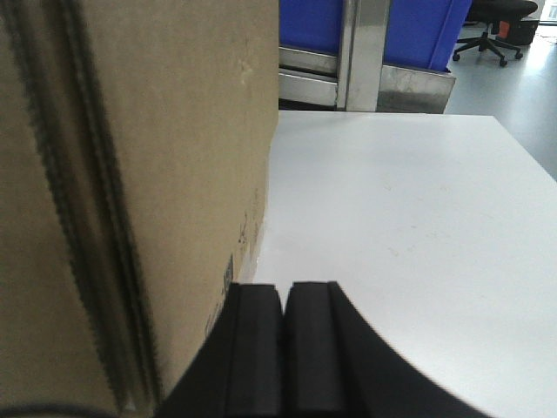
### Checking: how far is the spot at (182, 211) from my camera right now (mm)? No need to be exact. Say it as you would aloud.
One hundred twenty-nine millimetres.

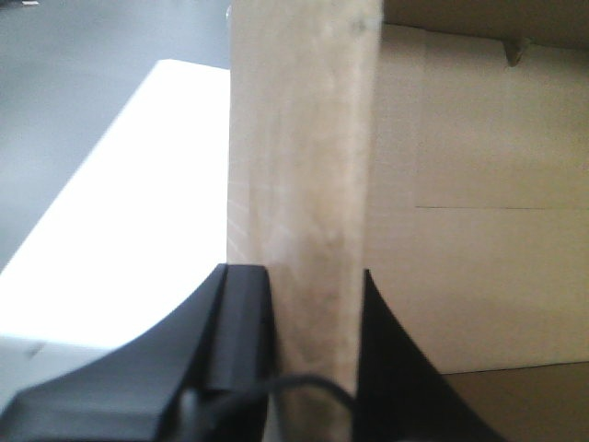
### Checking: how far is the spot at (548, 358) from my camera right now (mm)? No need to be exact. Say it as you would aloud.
Three hundred seventy-seven millimetres.

